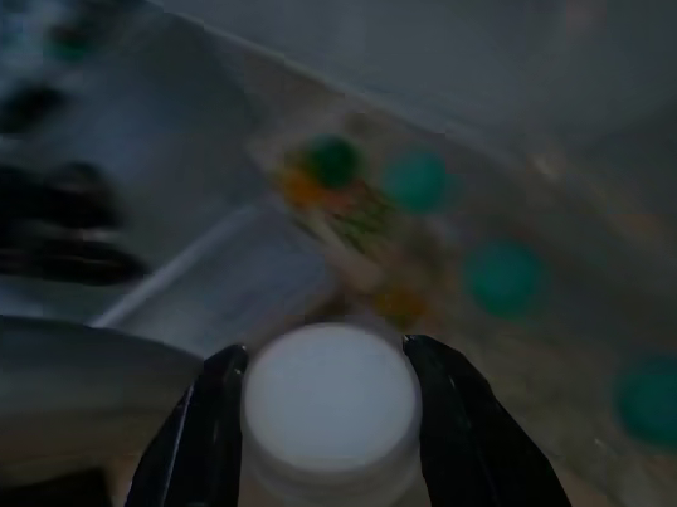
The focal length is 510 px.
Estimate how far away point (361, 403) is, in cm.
8.9
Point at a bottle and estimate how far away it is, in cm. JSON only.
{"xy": [332, 491], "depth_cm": 8.5}
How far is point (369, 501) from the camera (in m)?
0.087
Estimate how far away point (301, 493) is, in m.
0.087
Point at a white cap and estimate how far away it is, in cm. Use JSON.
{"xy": [332, 394], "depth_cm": 9.0}
